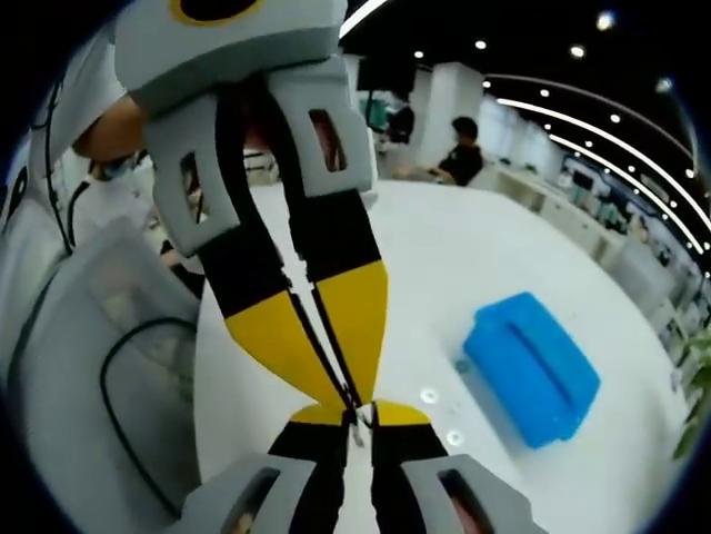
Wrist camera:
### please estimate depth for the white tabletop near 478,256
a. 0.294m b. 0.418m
b.

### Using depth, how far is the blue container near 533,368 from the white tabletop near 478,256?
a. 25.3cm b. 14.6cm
a.

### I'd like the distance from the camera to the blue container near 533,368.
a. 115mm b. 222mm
b.

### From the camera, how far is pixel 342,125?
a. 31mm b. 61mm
b.

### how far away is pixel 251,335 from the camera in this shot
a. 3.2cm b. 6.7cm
b.

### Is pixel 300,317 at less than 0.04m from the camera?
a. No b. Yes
a.

